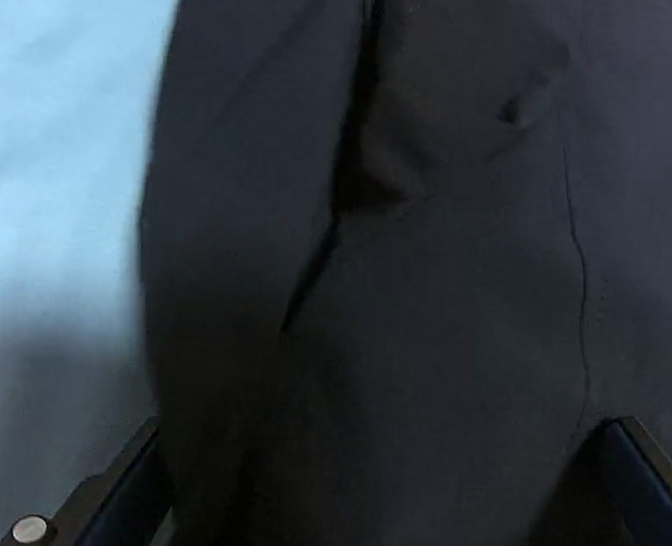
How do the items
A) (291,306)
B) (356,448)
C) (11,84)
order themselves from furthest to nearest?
(11,84) → (291,306) → (356,448)

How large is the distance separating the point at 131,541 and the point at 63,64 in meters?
0.17

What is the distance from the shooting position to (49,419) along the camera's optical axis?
126 millimetres

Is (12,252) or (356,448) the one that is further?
(12,252)

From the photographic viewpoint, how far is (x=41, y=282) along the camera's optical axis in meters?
0.14

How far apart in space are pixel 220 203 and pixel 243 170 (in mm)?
12

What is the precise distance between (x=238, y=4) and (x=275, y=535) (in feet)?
0.56

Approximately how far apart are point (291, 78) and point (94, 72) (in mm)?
81

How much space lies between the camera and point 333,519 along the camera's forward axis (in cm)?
10.5

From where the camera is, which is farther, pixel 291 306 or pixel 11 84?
pixel 11 84

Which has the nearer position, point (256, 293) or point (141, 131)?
point (256, 293)

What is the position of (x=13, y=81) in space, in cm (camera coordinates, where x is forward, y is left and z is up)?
(15.4, 12.4, 7.1)

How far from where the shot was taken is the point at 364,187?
14.2 centimetres

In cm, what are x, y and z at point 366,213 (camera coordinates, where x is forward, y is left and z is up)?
(13.9, -0.8, 1.6)

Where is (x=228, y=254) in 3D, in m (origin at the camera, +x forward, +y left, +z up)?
(0.135, 0.029, 0.005)

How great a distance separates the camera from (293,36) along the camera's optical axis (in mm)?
162

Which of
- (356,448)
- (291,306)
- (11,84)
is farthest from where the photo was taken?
(11,84)

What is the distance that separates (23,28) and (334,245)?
6.34 inches

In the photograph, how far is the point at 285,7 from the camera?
0.17 m

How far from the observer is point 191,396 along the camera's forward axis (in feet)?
0.39

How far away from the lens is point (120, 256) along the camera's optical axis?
5.94 inches

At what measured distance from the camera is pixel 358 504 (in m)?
0.10
